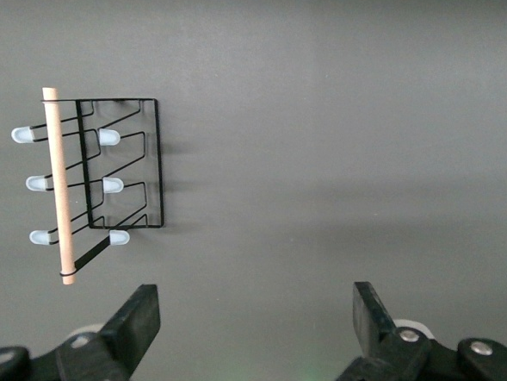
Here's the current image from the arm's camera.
With respect to the gripper, is the wooden rod handle at (48, 92) located on the left or on the right? Answer: Left.
Given the gripper's current pointing direction, how far ahead of the fingertips is the wooden rod handle at (48, 92)? Use m. Answer: Estimated 0.198 m.
